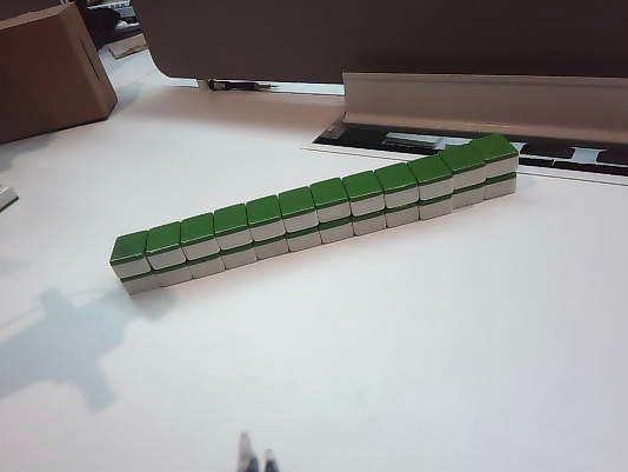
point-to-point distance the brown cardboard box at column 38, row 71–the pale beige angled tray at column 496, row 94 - 701 millimeters
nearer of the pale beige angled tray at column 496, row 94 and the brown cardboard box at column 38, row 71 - The pale beige angled tray
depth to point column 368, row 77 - 701 millimeters
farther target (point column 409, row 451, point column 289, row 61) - Point column 289, row 61
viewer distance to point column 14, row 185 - 786 millimeters
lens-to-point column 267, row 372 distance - 409 millimeters
